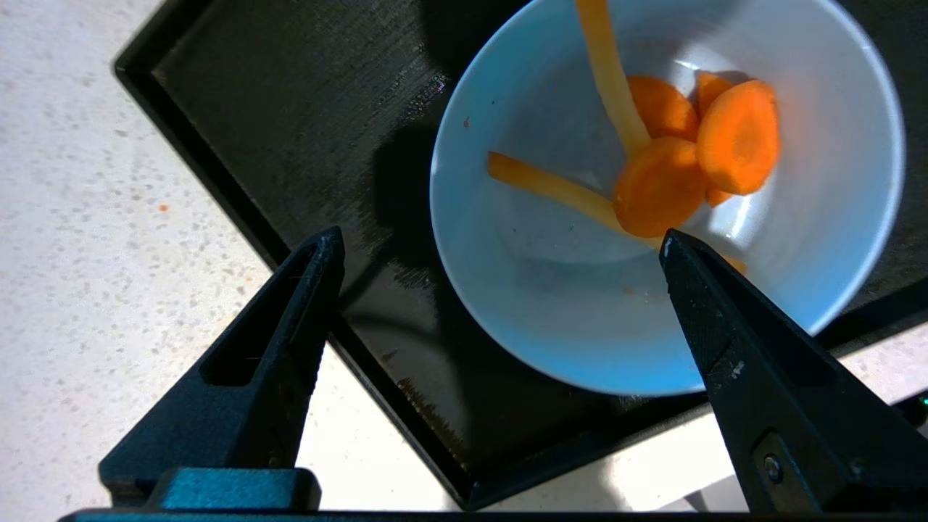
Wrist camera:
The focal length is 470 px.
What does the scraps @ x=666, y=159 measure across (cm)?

2.8 cm.

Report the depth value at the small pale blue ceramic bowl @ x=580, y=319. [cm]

17.1 cm.

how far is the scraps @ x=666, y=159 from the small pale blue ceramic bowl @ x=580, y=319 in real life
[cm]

6.3 cm.

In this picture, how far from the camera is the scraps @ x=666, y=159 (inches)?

5.4 in.

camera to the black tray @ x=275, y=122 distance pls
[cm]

17.6 cm.

